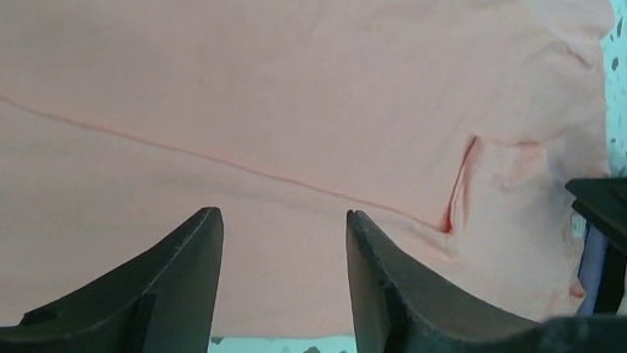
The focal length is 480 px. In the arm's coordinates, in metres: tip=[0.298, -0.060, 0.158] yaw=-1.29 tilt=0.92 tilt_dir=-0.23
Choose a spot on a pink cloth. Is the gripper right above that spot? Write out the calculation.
Pink cloth: pixel (160, 28)
Where the gripper would land: (148, 163)
Gap right in the picture ≈ 0.007 m
Gap up in the picture ≈ 0.076 m
Picture right, in the arm's axes = (cos(yaw), sin(yaw)) = (cos(-1.29), sin(-1.29)) = (0.277, -0.961)
Picture up, in the arm's axes = (-sin(yaw), cos(yaw)) = (0.961, 0.277)
Move = gap right · picture right + gap up · picture up = 0.007 · (0.277, -0.961) + 0.076 · (0.961, 0.277) = (0.075, 0.014) m
Target = tip + move = (0.298, -0.060) + (0.075, 0.014) = (0.373, -0.046) m
Length of the move = √(0.075² + 0.014²) = 0.076 m
Lined up (within 0.02 m)? 0.076 ≥ 0.02, so no
